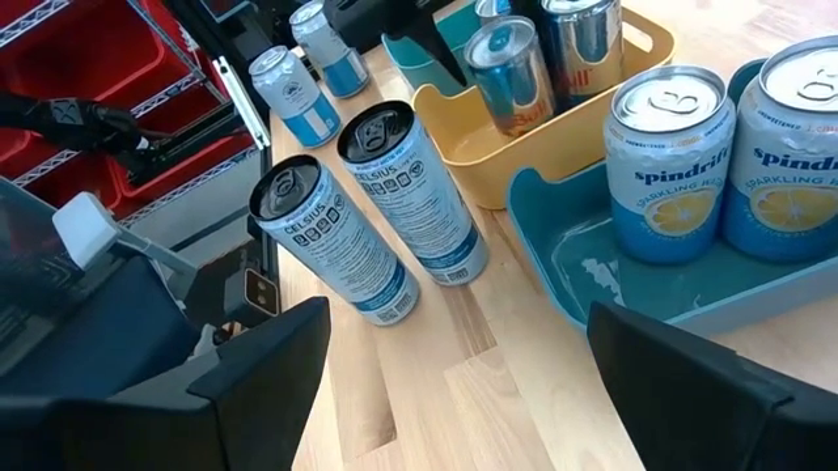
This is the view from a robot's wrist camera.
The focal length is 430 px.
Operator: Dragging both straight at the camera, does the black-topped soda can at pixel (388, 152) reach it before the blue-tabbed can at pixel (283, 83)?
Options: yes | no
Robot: yes
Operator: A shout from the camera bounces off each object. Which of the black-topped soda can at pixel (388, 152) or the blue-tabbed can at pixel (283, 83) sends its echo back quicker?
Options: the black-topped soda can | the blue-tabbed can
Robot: the black-topped soda can
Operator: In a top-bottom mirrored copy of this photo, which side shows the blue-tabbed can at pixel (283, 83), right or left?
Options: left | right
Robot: left
